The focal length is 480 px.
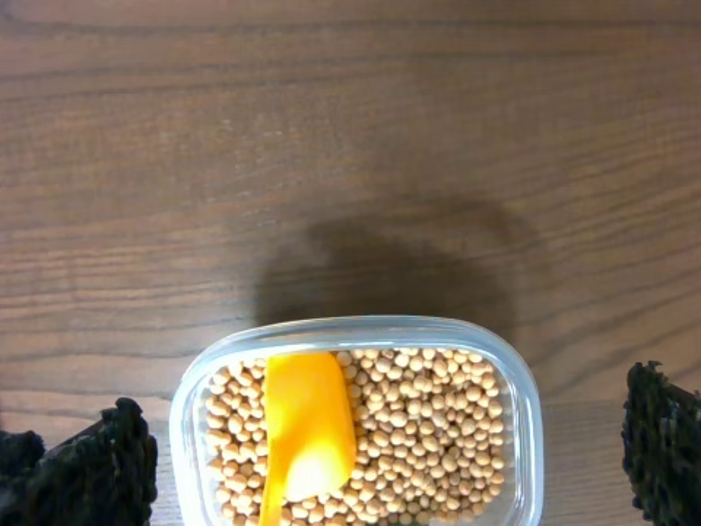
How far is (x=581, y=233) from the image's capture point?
25.3cm

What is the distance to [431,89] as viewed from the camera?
0.250 meters

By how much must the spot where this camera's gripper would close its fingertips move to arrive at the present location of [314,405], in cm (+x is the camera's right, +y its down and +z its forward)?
(-1.9, 2.5, 10.4)

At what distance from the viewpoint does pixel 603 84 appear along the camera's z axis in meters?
0.242

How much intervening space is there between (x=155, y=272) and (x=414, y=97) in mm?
175

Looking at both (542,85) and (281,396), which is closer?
(281,396)

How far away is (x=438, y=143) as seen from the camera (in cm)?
25.3

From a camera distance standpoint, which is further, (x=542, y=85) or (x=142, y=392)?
(x=142, y=392)

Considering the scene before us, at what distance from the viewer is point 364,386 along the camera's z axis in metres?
0.218

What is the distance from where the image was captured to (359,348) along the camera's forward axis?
0.663ft

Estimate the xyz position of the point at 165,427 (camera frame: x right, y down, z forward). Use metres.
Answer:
(-0.111, 0.099, 0.290)

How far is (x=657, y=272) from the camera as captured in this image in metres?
0.253

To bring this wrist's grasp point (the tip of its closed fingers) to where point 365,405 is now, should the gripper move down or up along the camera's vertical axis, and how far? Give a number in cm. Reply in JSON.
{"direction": "down", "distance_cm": 3.2}

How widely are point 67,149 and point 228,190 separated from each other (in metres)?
0.093

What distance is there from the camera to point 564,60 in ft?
0.794

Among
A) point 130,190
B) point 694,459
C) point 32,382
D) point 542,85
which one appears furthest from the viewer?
point 32,382

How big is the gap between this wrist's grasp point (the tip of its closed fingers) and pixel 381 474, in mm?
145

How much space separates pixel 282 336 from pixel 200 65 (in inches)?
6.18

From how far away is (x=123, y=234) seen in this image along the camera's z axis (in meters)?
0.274

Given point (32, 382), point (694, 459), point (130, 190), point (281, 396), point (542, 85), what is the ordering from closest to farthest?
point (694, 459), point (281, 396), point (542, 85), point (130, 190), point (32, 382)

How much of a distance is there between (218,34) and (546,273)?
8.68 inches

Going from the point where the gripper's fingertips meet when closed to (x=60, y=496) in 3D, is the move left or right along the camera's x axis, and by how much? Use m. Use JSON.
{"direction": "left", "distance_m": 0.048}

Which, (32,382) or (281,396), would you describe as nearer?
(281,396)

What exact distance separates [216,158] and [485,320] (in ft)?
0.573

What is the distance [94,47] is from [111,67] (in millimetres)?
14

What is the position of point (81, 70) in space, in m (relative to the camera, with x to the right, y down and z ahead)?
(-0.147, -0.105, 0.263)

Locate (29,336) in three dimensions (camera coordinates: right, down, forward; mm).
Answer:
(-190, 44, 288)
